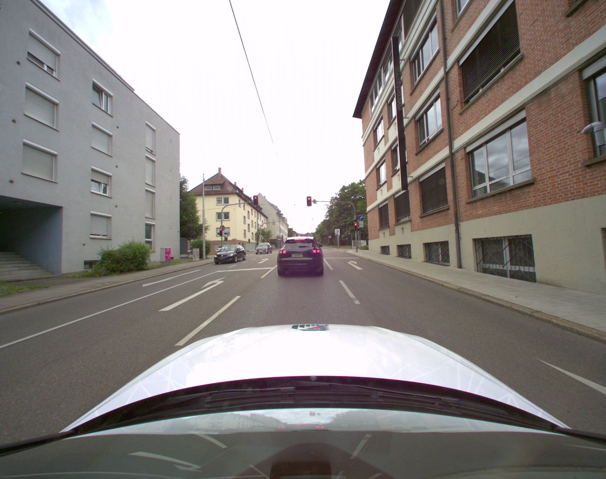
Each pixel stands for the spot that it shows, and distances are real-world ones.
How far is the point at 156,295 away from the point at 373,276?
7667mm

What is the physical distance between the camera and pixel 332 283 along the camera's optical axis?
784cm

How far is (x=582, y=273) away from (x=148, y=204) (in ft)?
78.9

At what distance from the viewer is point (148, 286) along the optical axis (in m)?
9.07

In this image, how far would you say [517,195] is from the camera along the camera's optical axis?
6982mm

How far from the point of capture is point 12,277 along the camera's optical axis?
10.2 meters

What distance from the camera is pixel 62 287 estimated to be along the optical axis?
8985 millimetres

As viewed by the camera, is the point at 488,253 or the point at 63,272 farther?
the point at 63,272

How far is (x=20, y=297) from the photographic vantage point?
24.4ft

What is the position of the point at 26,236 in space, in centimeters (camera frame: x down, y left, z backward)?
(-8, 1490, -1201)

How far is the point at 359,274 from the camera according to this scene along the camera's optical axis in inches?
377

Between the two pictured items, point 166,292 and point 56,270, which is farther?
point 56,270

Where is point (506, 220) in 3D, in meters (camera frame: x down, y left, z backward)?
(-0.55, -6.48, -7.39)

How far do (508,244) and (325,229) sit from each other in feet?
197

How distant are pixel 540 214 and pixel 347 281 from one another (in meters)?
5.78

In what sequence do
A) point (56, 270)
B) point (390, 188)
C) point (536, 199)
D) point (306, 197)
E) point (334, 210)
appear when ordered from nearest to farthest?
point (536, 199)
point (56, 270)
point (390, 188)
point (306, 197)
point (334, 210)

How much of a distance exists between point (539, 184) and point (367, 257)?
36.8 ft

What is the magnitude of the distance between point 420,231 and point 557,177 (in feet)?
24.1

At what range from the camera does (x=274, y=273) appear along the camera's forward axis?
10.4m

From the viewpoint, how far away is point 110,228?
14.9 metres

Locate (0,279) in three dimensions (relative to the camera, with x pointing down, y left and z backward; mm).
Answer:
(1756, 13266, -9805)

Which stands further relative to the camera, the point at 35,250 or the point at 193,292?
the point at 35,250

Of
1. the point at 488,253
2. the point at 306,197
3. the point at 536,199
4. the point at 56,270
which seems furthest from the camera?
the point at 306,197
